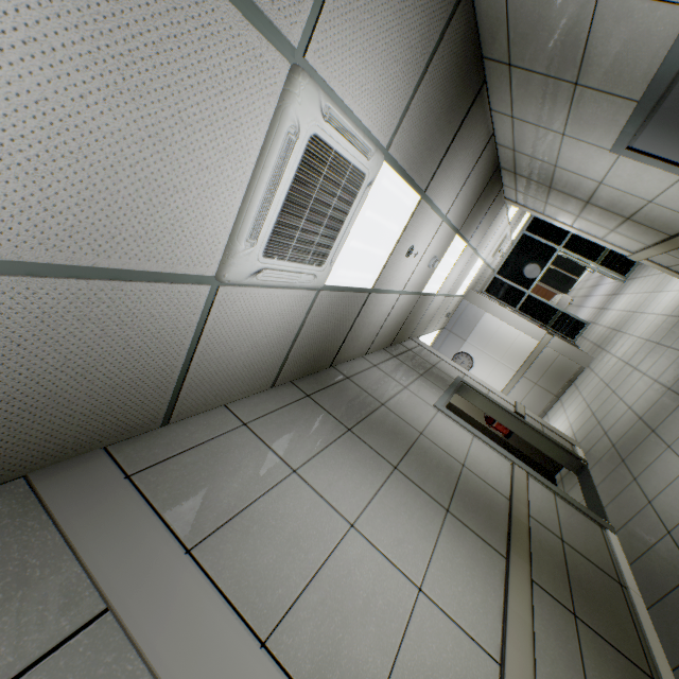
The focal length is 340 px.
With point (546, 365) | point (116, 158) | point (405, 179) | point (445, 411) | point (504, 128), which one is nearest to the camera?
point (116, 158)

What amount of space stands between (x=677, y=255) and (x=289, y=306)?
5.30 meters

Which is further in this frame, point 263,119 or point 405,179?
point 405,179

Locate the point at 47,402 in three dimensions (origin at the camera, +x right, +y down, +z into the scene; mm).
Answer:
(-1164, 251, 1353)

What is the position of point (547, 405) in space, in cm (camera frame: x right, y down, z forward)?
(527, 168, 858)

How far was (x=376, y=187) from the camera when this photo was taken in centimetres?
240

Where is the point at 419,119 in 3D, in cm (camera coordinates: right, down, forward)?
(55, -152, 235)

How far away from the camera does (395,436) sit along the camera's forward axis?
10.5 feet

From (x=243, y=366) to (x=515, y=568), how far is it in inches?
91.8

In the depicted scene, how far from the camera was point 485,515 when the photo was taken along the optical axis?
2.79 metres

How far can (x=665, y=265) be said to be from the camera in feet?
16.8

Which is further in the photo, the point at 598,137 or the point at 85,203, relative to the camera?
the point at 598,137

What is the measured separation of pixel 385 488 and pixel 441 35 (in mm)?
2971

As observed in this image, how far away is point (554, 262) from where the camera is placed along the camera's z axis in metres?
22.1

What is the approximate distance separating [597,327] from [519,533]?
9.18 meters

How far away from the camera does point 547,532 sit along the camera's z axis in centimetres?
300

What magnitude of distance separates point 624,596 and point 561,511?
2.60ft

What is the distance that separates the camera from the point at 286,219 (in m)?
1.77

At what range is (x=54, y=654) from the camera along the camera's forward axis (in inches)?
42.7

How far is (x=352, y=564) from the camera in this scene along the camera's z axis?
184 centimetres

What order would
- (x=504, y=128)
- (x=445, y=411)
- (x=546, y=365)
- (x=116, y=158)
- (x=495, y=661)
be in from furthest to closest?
(x=546, y=365) > (x=445, y=411) > (x=504, y=128) > (x=495, y=661) > (x=116, y=158)

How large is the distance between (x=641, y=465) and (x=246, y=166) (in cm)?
502

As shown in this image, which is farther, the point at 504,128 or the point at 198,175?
the point at 504,128
